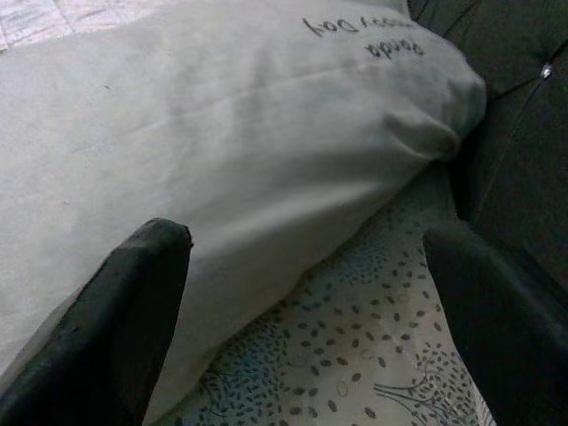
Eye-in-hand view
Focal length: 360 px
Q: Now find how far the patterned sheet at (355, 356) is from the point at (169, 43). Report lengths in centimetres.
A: Between the point at (169, 43) and the patterned sheet at (355, 356), the distance is 27 centimetres.
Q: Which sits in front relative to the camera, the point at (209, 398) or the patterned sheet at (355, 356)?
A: Comparing the point at (209, 398) with the patterned sheet at (355, 356), the nearer to the camera is the point at (209, 398).
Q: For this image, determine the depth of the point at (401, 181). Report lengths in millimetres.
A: From the lens, the point at (401, 181) is about 322 millimetres away.
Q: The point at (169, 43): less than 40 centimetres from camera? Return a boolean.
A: true
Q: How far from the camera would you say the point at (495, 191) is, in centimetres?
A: From the lens, the point at (495, 191) is about 36 centimetres away.
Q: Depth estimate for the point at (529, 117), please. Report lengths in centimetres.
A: The z-distance from the camera to the point at (529, 117) is 34 centimetres.
